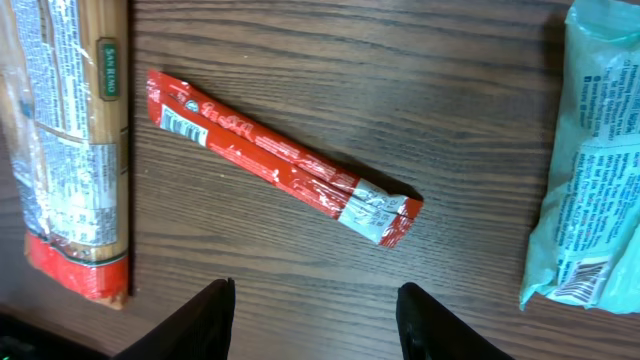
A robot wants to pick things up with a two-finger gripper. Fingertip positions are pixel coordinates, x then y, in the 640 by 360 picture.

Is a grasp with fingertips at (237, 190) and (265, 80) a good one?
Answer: Yes

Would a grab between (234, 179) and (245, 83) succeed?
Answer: Yes

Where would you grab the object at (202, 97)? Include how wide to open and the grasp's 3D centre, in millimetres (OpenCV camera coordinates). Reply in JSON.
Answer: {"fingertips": [[229, 187], [275, 86]], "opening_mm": 70, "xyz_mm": [-36, -20, 177]}

